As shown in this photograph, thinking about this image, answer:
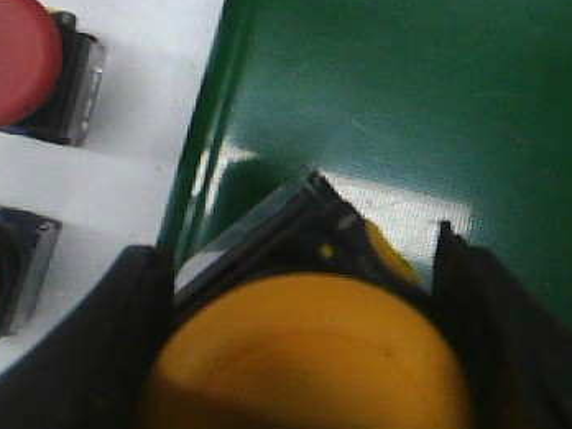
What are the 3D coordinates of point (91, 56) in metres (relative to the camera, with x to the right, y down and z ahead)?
(-0.062, -0.050, 0.256)

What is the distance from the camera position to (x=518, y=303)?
0.103m

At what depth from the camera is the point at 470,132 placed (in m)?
0.213

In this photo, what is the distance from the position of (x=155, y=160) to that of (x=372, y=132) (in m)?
0.095

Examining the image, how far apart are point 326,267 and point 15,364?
41 millimetres

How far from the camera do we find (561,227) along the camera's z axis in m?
0.214

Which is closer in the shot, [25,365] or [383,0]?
[25,365]

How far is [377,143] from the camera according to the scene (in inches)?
8.34

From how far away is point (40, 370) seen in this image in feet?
0.279

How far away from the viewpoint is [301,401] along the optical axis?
0.274 feet

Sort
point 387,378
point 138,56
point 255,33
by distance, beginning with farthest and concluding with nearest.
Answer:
point 138,56 → point 255,33 → point 387,378

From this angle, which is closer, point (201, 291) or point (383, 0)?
point (201, 291)

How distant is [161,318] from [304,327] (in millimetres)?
30

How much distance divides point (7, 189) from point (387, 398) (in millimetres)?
230

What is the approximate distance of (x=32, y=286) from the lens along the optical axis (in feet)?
0.875

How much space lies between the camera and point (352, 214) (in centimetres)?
11.9

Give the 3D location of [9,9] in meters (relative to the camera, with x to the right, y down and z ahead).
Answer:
(-0.071, -0.053, 0.205)

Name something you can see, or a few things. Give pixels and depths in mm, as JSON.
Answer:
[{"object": "yellow button", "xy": [308, 406], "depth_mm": 84}]
